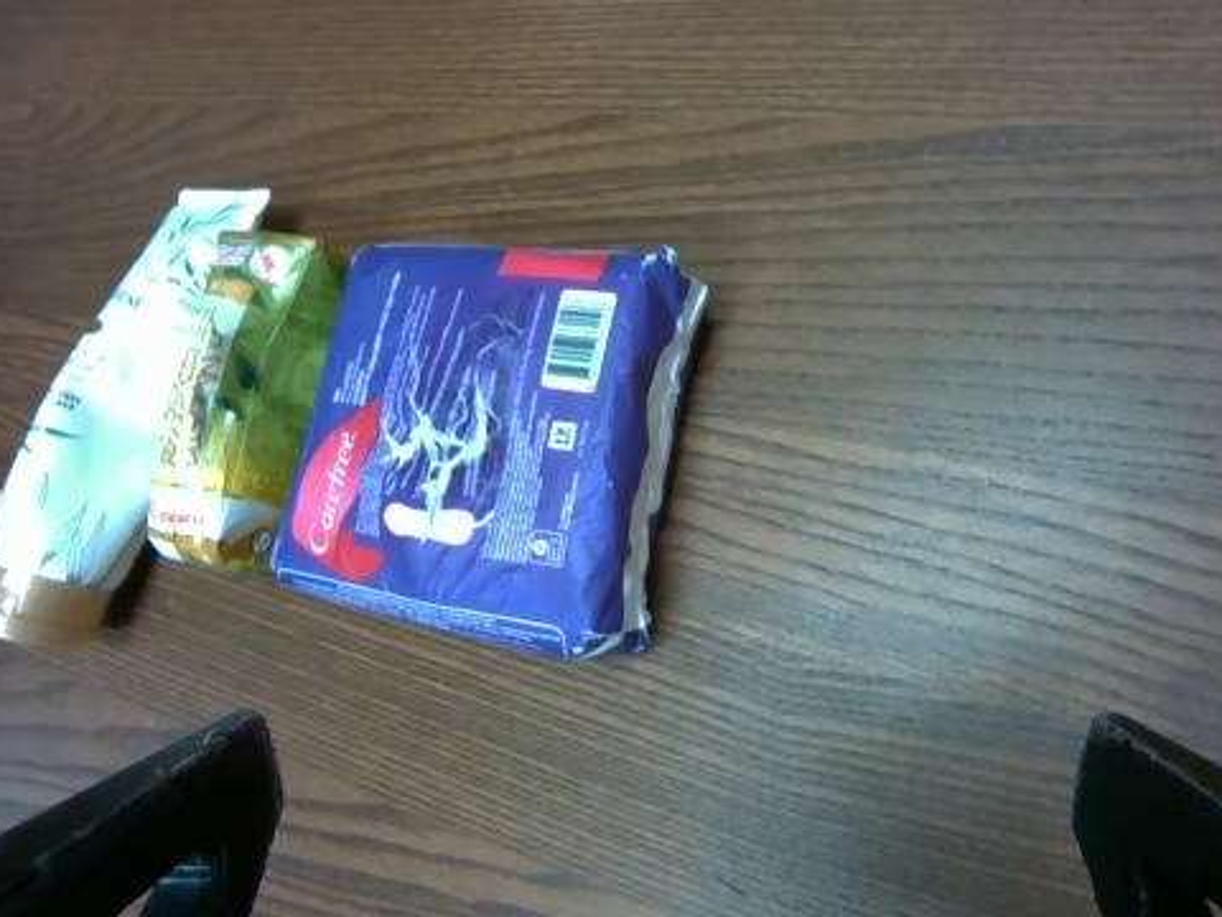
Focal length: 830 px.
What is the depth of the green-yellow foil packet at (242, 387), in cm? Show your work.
Actual size ≈ 12.8 cm
Edges: (199, 562), (281, 236)
Size in pixels = √((281 − 199)² + (562 − 236)²) = 336 px
Distance = focal length × actual size / size in pixels = 830 × 12.8 / 336 = 31.6 cm
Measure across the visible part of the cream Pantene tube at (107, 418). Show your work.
Actual size ≈ 21.3 cm
Edges: (27, 640), (191, 190)
Size in pixels = √((191 − 27)² + (640 − 190)²) = 479 px
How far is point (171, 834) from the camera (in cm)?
7.6
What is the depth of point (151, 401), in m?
0.33
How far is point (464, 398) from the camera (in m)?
0.26
